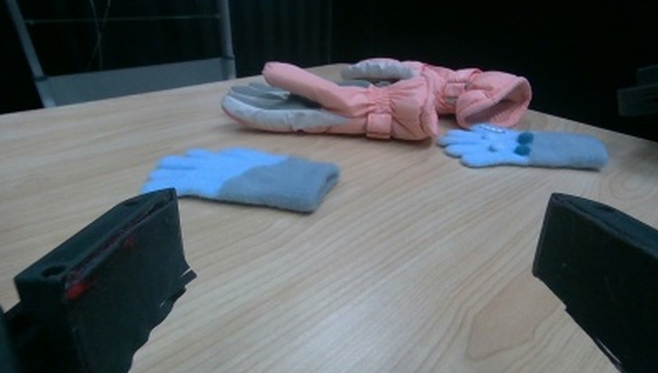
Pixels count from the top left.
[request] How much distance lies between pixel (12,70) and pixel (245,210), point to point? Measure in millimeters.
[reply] about 1562mm
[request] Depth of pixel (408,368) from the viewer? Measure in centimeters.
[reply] about 14.3cm
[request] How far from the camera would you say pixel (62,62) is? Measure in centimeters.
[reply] about 135.3cm
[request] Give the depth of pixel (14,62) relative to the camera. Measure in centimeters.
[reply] about 127.1cm
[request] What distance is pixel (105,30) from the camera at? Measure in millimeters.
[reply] about 1397mm
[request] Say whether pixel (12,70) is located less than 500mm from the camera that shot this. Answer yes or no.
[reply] no
